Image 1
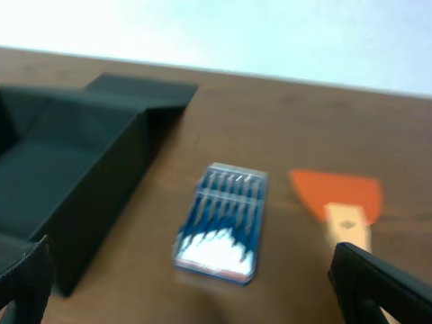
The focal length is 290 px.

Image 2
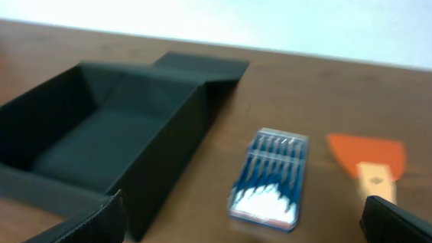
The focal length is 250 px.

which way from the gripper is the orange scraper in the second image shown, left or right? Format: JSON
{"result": "right"}
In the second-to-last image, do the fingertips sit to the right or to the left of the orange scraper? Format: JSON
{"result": "left"}
